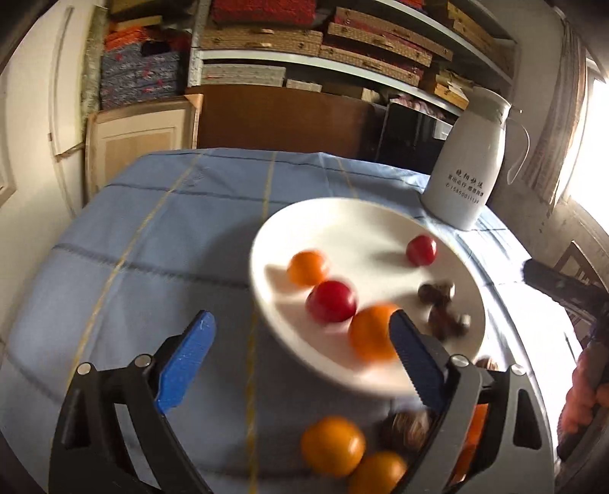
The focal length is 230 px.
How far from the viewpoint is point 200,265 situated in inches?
8.75

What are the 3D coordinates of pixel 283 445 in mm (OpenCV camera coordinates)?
(-12, 129, 115)

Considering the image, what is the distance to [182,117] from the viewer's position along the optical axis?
81.1 cm

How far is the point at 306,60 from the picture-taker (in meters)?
0.790

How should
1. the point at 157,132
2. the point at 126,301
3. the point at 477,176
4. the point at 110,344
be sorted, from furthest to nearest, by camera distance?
1. the point at 157,132
2. the point at 477,176
3. the point at 126,301
4. the point at 110,344

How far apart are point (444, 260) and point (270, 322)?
0.777ft

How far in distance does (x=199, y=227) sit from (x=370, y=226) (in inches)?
8.70

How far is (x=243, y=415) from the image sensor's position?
12.8 centimetres

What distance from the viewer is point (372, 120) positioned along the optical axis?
98.2 centimetres

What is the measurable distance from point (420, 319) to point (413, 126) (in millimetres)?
1070

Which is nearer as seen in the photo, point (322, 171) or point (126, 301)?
point (126, 301)

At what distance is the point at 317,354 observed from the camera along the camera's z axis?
0.145m

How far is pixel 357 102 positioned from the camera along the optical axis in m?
0.925

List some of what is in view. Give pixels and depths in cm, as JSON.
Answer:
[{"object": "large orange", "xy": [371, 333], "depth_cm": 14.2}, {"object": "brown chestnut", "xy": [407, 431], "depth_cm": 11.0}, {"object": "counter", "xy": [152, 266], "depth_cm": 20.7}, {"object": "red plum", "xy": [331, 301], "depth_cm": 16.7}, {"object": "white plate", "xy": [343, 220], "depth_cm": 30.1}, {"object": "shelves", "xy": [304, 60], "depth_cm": 79.1}]

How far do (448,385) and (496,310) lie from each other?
29.0 centimetres

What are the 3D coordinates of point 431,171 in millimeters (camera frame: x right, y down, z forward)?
(695, -424, 1075)

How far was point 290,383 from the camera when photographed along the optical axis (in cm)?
15.2

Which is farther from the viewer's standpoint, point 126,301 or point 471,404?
point 126,301
